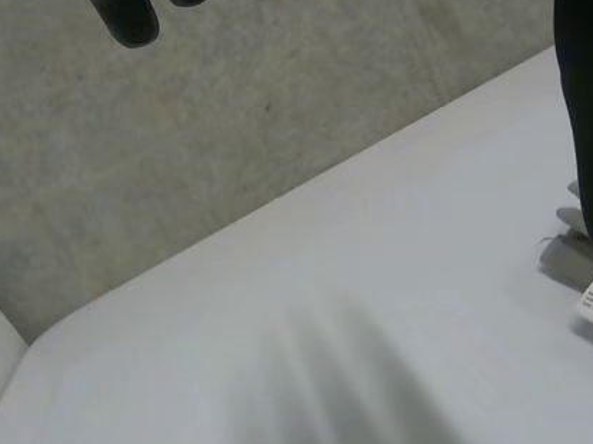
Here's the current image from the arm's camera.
What's the depth to the surface at (103, 313)? Use cm. 61.3
Which one is farther, camera-wise: the surface at (302, 63) or the surface at (475, 146)? surface at (302, 63)
Is the surface at (562, 389) nearer than 50 cm to the camera or not? True or false? True.
what depth is the surface at (399, 53) at
Use cm. 66.2
How far do you reckon the surface at (562, 389) is from the surface at (145, 147)? Use cm. 51.1
What is the distance between the camera and the surface at (226, 56)? Use cm. 62.6
From this vantage point, how far off is the surface at (145, 147)? Use cm. 63.6
